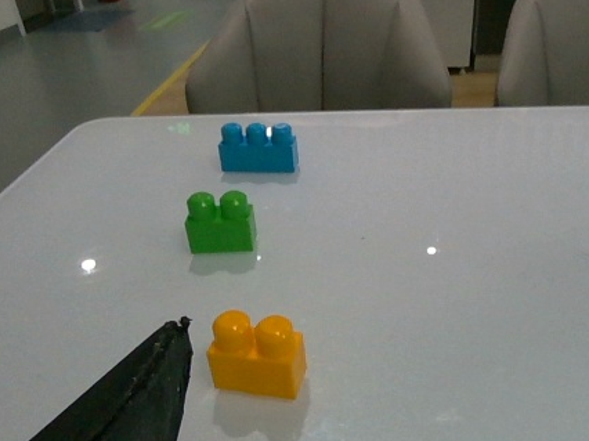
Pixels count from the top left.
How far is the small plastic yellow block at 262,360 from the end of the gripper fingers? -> approx. 0.304 meters
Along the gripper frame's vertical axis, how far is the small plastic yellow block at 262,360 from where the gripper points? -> down 0.220 meters
